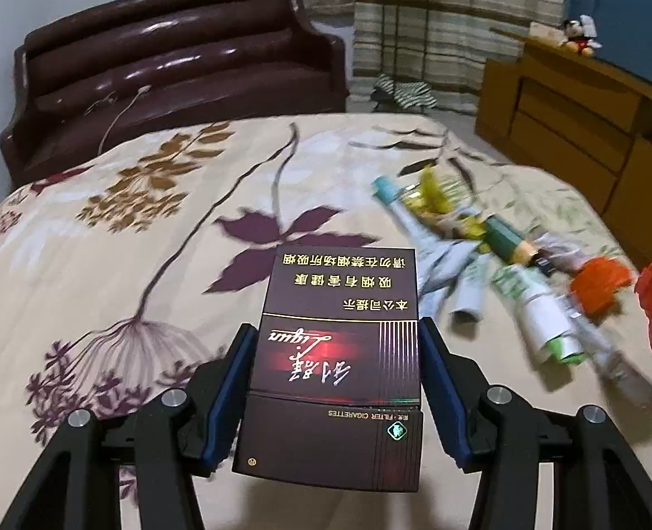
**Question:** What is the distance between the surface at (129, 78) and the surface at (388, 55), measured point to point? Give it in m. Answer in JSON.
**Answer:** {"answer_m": 1.60}

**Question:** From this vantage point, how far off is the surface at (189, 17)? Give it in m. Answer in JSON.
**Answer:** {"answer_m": 1.55}

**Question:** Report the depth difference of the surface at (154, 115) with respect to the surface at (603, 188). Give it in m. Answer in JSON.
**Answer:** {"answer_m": 0.29}

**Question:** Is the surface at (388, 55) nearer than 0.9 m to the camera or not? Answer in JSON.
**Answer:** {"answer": false}

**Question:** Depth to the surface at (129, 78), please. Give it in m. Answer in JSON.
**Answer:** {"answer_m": 1.49}

